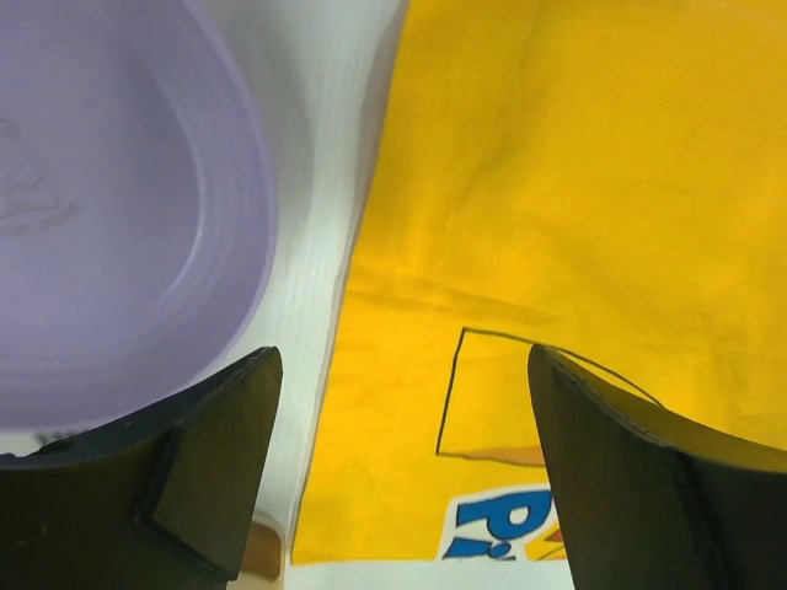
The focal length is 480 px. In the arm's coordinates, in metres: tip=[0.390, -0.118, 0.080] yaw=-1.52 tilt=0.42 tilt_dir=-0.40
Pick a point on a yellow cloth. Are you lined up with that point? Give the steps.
Yellow cloth: pixel (578, 197)
Where the gripper would land: (373, 264)
Gap right in the image ~ 0.091 m
Gap up in the image ~ 0.024 m
Image right, in the arm's axes = (cos(yaw), sin(yaw)) = (cos(-1.52), sin(-1.52)) = (0.051, -0.999)
Image up, in the arm's axes = (-sin(yaw), cos(yaw)) = (0.999, 0.051)
Move = gap right * image right + gap up * image up = 0.091 * (0.051, -0.999) + 0.024 * (0.999, 0.051) = (0.029, -0.090) m
Target = tip + move = (0.390, -0.118) + (0.029, -0.090) = (0.419, -0.208) m
Distance to move = sqrt(0.029**2 + (-0.090)**2) = 0.095 m
Lined up (within 0.02 m)? 0.095 >= 0.02, so no
